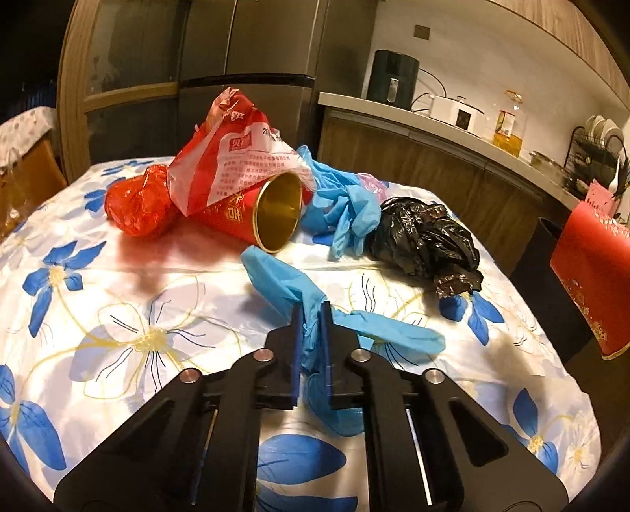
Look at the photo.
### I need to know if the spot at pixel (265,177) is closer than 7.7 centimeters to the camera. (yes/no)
no

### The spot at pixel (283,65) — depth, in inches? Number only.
24.2

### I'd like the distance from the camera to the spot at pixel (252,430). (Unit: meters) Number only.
0.048

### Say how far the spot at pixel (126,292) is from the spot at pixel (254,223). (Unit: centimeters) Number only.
10.5

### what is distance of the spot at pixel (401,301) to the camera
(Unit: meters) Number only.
0.166

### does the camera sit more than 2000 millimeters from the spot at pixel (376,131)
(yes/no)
no

